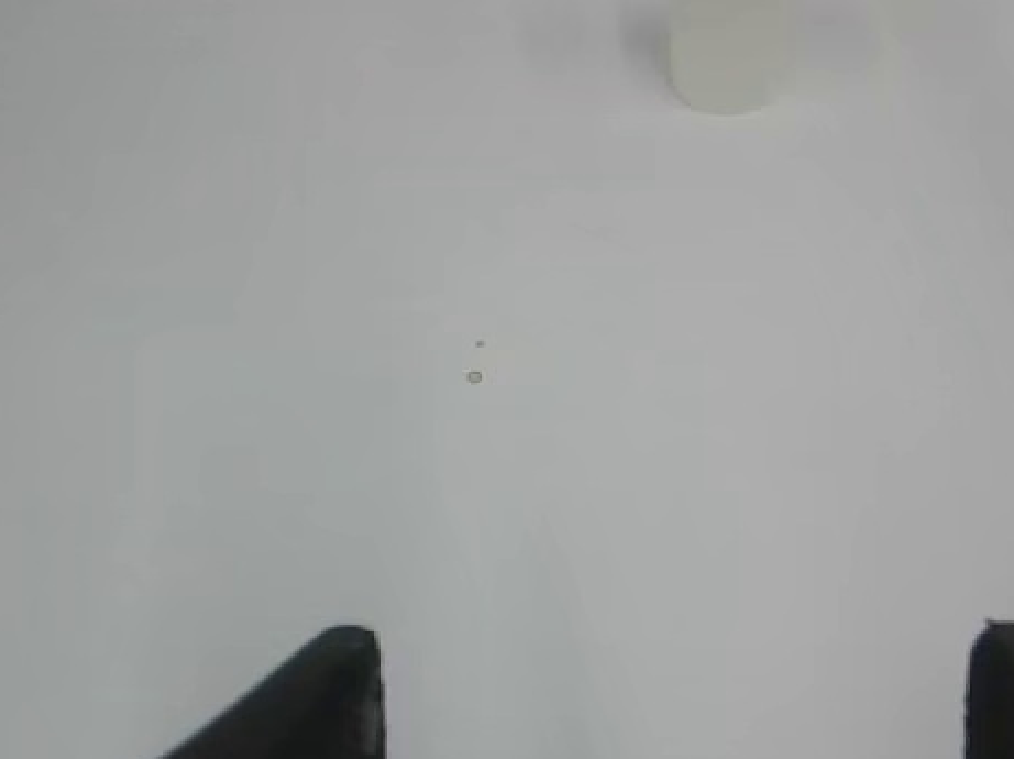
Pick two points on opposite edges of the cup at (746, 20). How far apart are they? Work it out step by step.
Physical size ≈ 5.8 cm
Edges: (667, 20), (790, 20)
Apparent size = 790 − 667 = 123 px
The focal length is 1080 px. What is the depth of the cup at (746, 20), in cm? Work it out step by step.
Distance from the camera = focal length × physical size ÷ apparent size = 1080 × 5.8 ÷ 123 = 50.9 cm
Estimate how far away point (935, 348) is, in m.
0.46
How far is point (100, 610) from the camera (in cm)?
37.8
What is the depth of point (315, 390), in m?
0.44
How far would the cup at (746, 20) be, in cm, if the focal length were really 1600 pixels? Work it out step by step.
Distance from the camera = focal length × physical size ÷ apparent size = 1600 × 5.8 ÷ 123 = 75.4 cm
